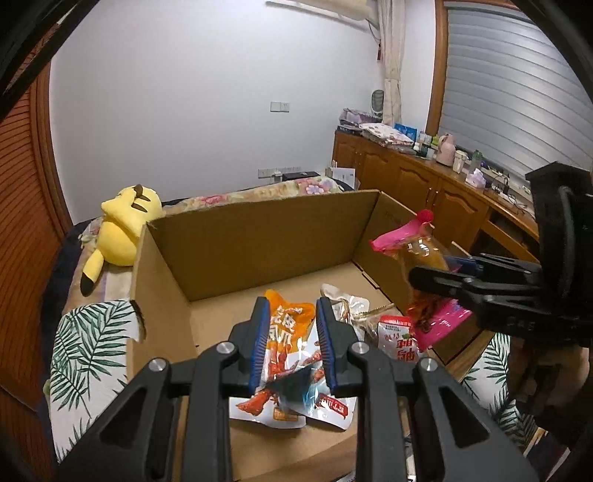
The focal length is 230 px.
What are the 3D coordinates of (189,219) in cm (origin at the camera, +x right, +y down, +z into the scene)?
(-10.6, -2.7, 21.3)

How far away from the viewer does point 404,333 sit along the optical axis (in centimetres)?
22.3

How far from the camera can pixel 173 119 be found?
52.79 inches

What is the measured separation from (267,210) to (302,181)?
3.594ft

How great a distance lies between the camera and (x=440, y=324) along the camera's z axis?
0.154 m

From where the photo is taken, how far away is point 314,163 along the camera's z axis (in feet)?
7.072

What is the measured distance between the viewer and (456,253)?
20.8 centimetres

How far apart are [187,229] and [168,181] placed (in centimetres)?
175.7

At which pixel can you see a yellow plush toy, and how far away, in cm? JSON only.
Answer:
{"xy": [119, 230], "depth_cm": 56.8}

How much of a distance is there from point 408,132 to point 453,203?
2.707ft

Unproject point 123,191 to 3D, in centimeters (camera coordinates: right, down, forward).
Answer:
(-65.8, -20.9, 67.3)

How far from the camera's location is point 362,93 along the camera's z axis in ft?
6.058

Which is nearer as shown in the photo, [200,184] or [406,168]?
[406,168]

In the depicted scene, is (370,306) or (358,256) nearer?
(370,306)

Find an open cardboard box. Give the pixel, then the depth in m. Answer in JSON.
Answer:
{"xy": [259, 241], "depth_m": 0.265}

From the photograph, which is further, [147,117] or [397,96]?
[397,96]

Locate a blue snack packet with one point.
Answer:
(297, 386)

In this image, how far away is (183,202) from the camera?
3.398 ft

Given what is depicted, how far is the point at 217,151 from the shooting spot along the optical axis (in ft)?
5.512

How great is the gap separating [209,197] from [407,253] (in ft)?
3.659
